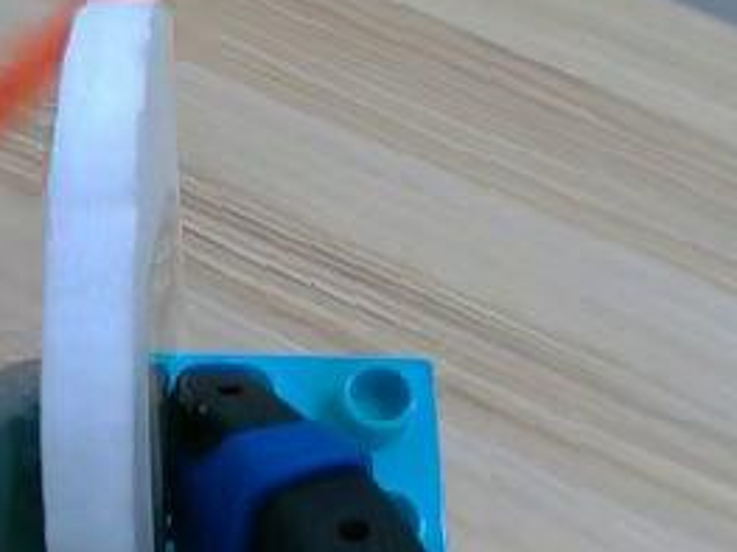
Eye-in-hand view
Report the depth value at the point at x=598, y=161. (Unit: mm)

390 mm

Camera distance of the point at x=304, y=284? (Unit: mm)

326 mm

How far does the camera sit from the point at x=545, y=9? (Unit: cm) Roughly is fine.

45 cm

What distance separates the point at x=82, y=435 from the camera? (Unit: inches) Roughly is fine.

3 in

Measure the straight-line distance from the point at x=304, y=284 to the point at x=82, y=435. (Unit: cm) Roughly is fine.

24 cm

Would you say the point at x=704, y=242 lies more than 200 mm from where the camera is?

yes

